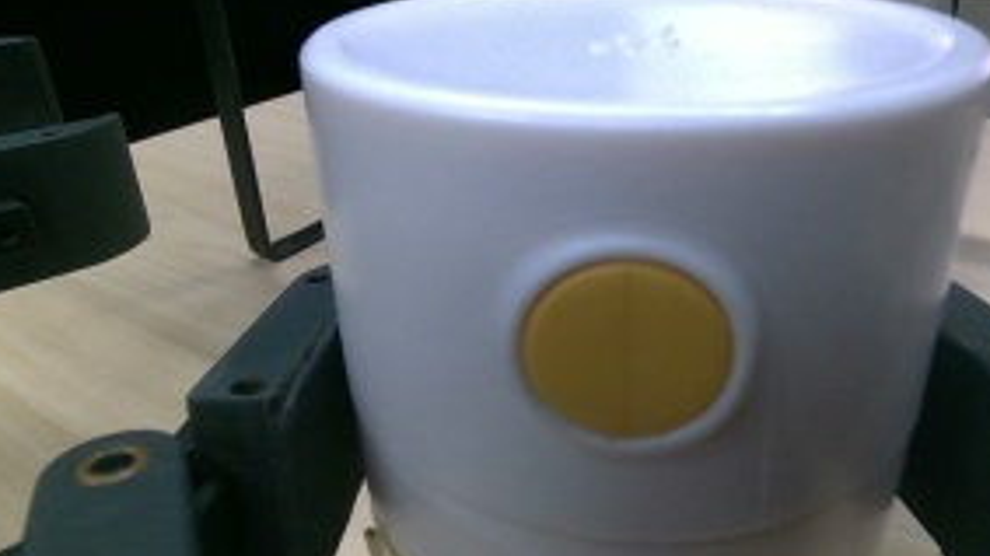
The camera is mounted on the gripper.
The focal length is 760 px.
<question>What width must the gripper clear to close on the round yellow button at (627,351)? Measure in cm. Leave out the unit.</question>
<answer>1.6</answer>
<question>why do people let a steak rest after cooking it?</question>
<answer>resting helps the meat hold on to its juices when you cut it.</answer>
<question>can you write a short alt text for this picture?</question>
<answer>a white rounded object with a yellow circle on its front sits between dark gripper parts above a pale table.</answer>
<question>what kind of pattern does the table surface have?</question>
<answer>light wood grain</answer>
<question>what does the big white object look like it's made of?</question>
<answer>it looks like smooth, slightly shiny plastic.</answer>
